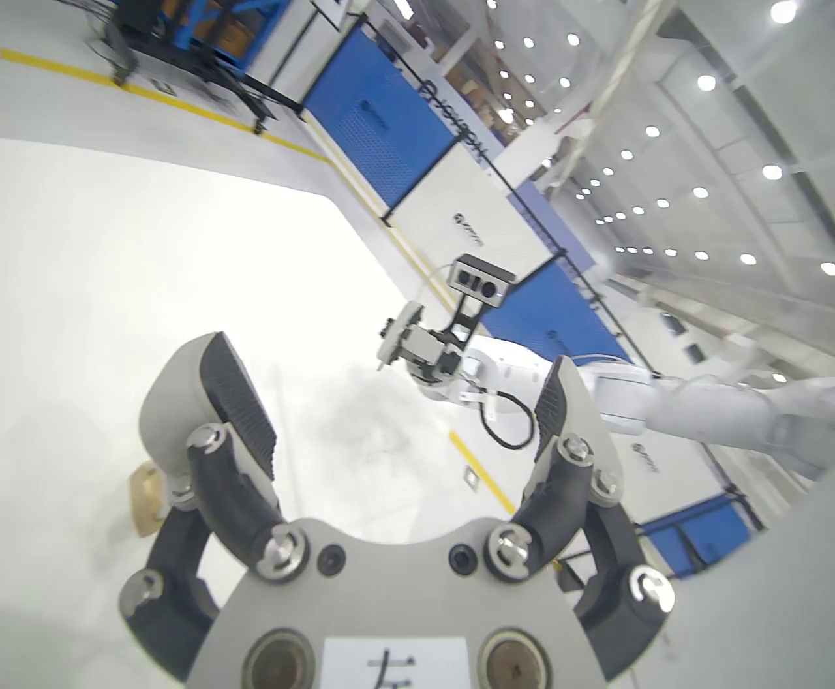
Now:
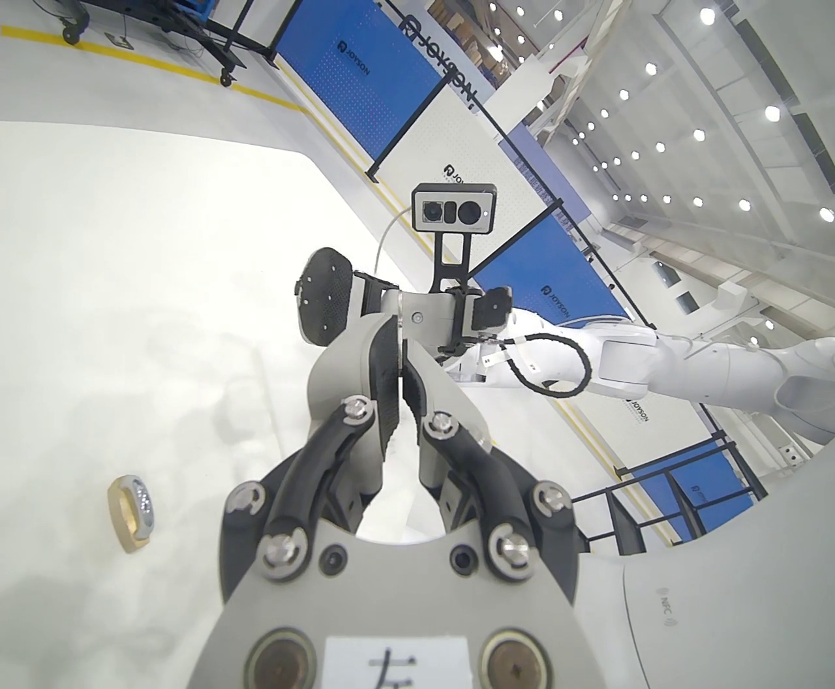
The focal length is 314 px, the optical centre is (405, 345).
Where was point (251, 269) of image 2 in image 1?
[274, 294]
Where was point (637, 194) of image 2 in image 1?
[641, 247]
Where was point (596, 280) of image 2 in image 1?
[601, 327]
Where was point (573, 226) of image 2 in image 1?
[578, 275]
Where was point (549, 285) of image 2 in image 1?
[554, 330]
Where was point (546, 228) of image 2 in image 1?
[551, 275]
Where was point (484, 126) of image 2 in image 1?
[493, 180]
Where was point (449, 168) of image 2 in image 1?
[458, 216]
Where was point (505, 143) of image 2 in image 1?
[512, 196]
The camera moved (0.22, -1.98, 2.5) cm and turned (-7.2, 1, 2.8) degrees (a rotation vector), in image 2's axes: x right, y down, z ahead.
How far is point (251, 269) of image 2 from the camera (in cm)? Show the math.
Same point in image 1: (274, 294)
Lens distortion: small
With the camera's turn undone = (274, 294) rotated by (7.2, -1, -2.8) degrees = (260, 259)
Shift in y = 259 − 269 = -10 px
Pixels from centre = 259 − 345 = -86 px
Depth = (focal length × move down − pixels from centre × move ahead) ÷ shift = (314 × (-1.98) − (-86) × 2.5) ÷ (-10) = (-621.72 − (-215)) ÷ (-10) = -406.72 ÷ (-10) = 40.7 cm
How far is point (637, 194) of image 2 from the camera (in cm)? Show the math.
Same point in image 1: (641, 247)
Lens distortion: too large to triangulate
Estimated depth ≈ 553.9 cm
